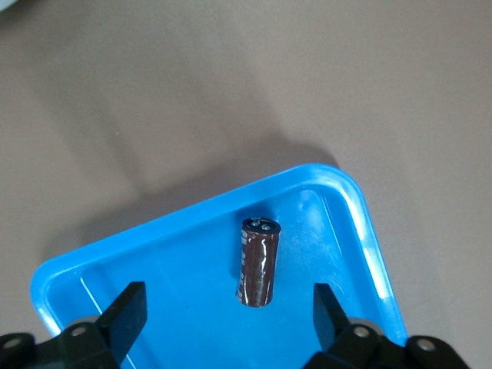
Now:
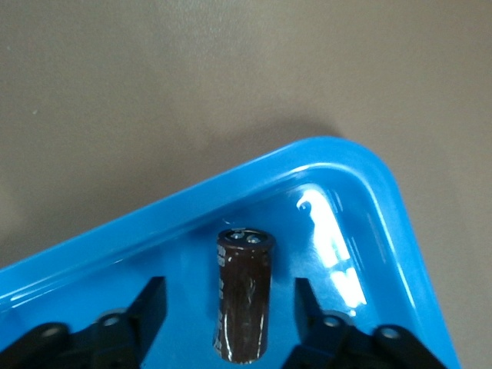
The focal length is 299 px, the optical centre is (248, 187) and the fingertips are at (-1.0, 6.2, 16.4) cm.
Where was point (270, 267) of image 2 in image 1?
[277, 246]
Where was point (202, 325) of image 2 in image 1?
[228, 280]
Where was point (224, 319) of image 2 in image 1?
[244, 278]
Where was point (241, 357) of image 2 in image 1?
[254, 303]
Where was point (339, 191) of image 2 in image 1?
[326, 196]
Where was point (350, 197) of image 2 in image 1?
[332, 200]
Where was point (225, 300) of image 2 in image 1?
[245, 266]
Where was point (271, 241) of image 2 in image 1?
[278, 228]
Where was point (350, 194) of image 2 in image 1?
[332, 199]
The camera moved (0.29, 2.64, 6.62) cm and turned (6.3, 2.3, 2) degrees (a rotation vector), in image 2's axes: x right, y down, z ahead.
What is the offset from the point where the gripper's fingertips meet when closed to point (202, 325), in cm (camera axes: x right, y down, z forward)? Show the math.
Match in image 1: (228, 280)
Lens distortion: small
Without the rotation = (228, 280) rotated by (-6.3, -2.3, -2) degrees = (219, 319)
Disparity in x = 219 − 202 = 17 px
Pixels from centre = 219 − 248 = -29 px
Depth = (focal length × move right − pixels from centre × move ahead) / disparity = (299 × 0.29 − (-29) × 6.62) / 17 = (86.71 − (-191.98)) / 17 = 278.69 / 17 = 16.4 cm
Right of the camera = (x − centre x) × depth / focal length = (202 − 248) × 16.4 / 299 = -2.5 cm
Down from the camera = (y − centre y) × depth / focal length = (325 − 187) × 16.4 / 299 = 7.6 cm
From the fingertips = (right, down, depth) − fingertips = (-2.5, 7.6, 16.4) − (-1.0, 6.2, 16.4) = (-1.5, 1.4, 0.0) cm
Between the fingers? maybe
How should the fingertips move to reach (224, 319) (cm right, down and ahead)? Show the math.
Match in image 1: (244, 278)
Lens distortion: small, but the shift is too small to rely on once the turn is undone
Estimated depth ≈ 14.5 cm
Right of the camera = (x − centre x) × depth / focal length = (224 − 248) × 14.5 / 299 = -1.2 cm
Down from the camera = (y − centre y) × depth / focal length = (319 − 187) × 14.5 / 299 = 6.4 cm
From the fingertips = (right, down, depth) − fingertips = (-1.2, 6.4, 14.5) − (-1.0, 6.2, 16.4) = (-0.2, 0.2, -1.9) cm
Between the fingers? yes
